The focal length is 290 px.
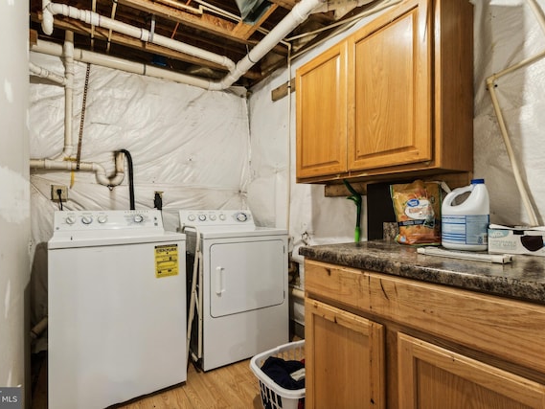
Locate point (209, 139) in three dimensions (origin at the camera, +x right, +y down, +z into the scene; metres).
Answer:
(-0.62, -0.63, 2.76)

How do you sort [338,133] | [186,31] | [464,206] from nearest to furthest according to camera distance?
[464,206] → [338,133] → [186,31]

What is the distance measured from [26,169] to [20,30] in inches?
26.5

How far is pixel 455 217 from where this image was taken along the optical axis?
116 cm

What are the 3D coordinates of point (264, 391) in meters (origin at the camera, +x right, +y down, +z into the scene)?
(-0.04, 0.95, 1.46)

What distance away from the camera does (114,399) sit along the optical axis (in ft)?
5.15

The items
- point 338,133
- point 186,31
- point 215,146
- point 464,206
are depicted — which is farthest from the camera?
point 215,146

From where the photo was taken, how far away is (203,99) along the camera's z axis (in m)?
2.74

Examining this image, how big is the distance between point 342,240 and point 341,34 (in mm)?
1419

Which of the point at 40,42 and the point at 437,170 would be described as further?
the point at 40,42

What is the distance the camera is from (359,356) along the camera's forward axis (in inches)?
41.5

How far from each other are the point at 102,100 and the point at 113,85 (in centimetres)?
16

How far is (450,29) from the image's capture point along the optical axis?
4.04ft

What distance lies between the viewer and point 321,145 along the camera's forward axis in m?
1.67

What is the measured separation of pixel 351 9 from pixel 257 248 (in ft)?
5.59

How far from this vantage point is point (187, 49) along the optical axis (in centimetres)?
220

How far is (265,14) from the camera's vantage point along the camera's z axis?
188cm

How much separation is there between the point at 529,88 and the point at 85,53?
277cm

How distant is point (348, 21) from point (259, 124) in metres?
1.17

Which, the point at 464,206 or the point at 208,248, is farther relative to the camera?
the point at 208,248

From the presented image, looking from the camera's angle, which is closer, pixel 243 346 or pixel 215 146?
pixel 243 346

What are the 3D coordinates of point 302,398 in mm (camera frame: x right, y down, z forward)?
(138, 923, 1369)

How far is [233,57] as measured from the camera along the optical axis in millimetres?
2783
